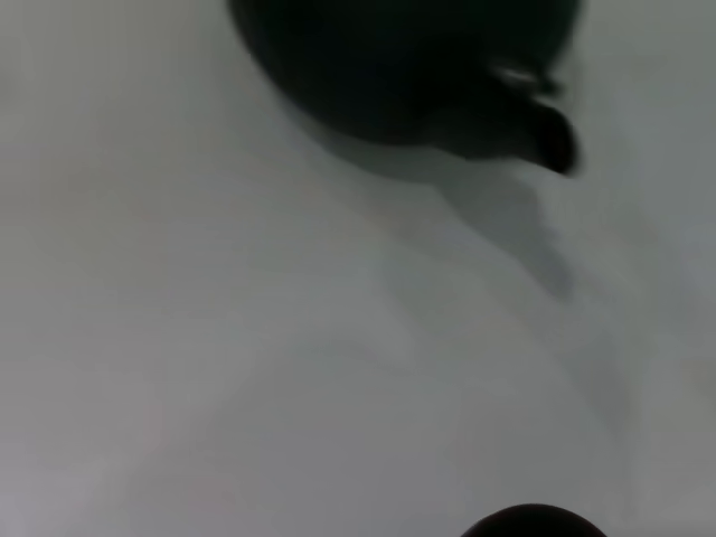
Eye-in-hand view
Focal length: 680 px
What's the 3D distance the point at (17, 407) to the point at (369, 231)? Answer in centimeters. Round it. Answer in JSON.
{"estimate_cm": 14}
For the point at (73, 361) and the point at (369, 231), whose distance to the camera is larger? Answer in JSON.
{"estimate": "point at (369, 231)"}
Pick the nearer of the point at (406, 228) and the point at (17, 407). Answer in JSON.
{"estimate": "point at (17, 407)"}
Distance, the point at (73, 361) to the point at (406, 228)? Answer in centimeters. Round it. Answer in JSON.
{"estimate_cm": 13}
